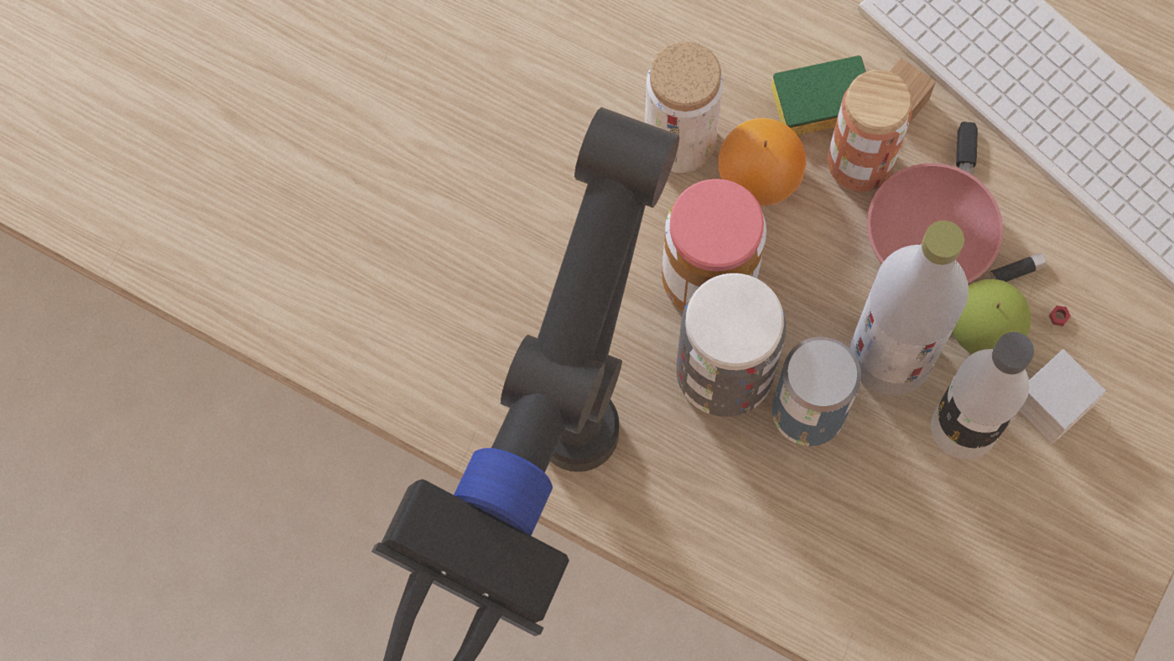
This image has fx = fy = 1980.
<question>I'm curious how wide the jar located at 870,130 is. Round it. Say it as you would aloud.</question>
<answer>six centimetres</answer>
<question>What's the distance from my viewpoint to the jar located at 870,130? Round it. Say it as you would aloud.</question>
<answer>one hundred seventy-two centimetres</answer>
